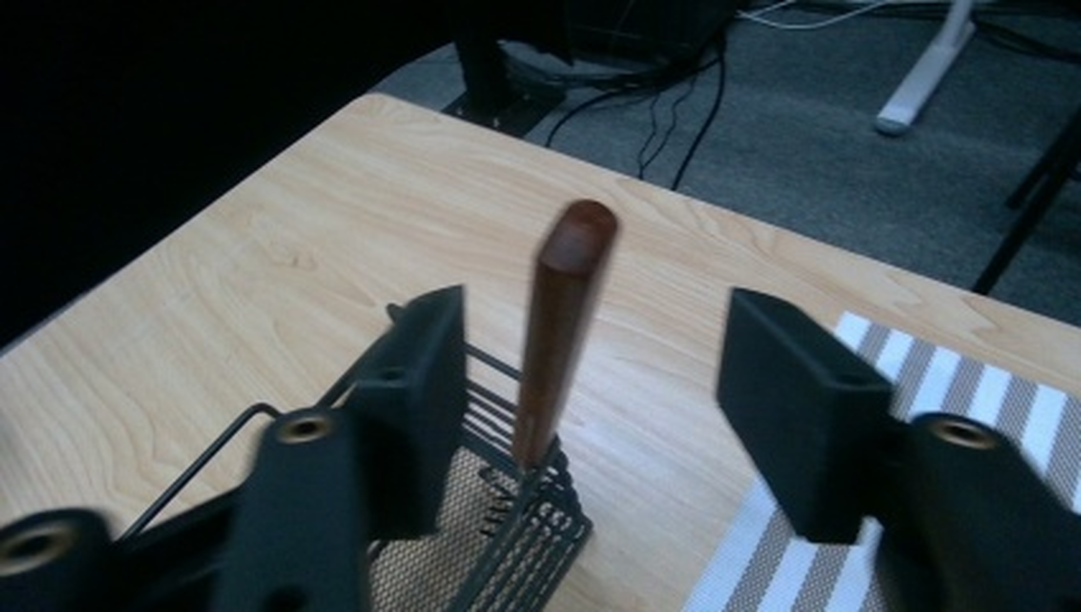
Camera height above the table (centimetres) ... 28.6
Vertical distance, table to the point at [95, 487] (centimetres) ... 0.0
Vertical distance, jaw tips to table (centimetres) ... 19.3
